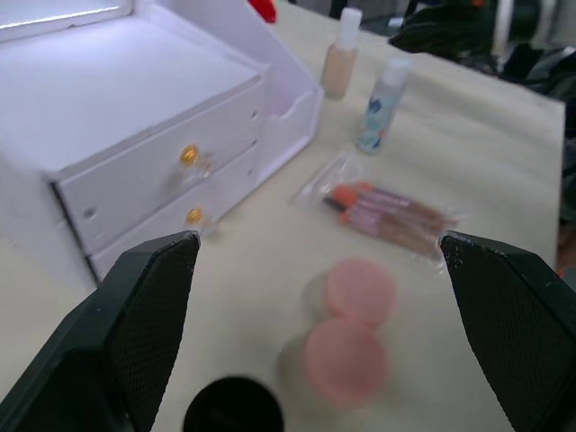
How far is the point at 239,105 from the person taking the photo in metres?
0.247

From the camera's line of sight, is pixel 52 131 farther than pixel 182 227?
No

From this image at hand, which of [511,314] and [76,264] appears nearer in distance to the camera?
[511,314]

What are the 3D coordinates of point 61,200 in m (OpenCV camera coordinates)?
(-0.104, -0.006, 0.163)

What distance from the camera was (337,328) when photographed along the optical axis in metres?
0.240

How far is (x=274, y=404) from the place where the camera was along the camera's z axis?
18.8 cm

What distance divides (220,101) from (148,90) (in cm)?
4.4

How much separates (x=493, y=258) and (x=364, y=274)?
20.8 cm

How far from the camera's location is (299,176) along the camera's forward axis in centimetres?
37.1

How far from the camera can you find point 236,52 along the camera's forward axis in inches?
10.20

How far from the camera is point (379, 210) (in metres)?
0.339

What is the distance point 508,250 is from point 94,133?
18.8 centimetres

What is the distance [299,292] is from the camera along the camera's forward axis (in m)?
0.269

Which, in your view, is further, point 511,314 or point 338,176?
point 338,176

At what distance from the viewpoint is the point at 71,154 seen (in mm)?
167

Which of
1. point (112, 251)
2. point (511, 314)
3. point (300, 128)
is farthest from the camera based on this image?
point (300, 128)

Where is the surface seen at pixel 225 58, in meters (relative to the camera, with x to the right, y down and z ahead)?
(-0.046, -0.116, 0.264)

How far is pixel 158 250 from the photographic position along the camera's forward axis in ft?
0.251

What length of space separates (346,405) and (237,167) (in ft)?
0.601

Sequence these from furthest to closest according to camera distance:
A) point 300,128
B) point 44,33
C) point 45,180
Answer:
1. point 300,128
2. point 44,33
3. point 45,180

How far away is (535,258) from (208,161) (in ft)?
0.672

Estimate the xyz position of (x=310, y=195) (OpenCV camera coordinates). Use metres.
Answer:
(0.022, -0.018, 0.351)

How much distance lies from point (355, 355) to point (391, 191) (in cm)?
19.3
